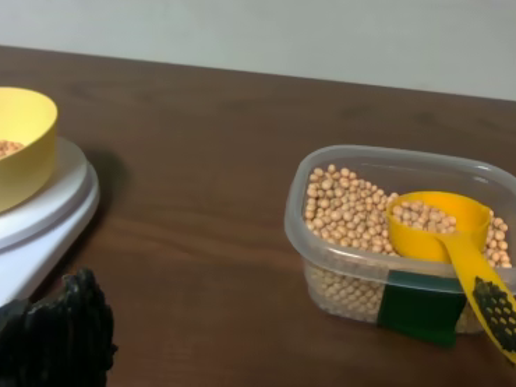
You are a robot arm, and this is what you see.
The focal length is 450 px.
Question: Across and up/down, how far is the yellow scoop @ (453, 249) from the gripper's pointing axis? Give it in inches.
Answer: Right by 2.9 inches, down by 3.3 inches.

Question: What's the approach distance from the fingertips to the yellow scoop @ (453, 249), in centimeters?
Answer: 13.0 centimeters.

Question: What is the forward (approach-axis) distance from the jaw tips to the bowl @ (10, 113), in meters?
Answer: 0.249 meters.

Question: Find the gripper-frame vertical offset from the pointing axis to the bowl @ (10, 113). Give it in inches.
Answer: Down by 2.0 inches.

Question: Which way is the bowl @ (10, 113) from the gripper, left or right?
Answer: Left.

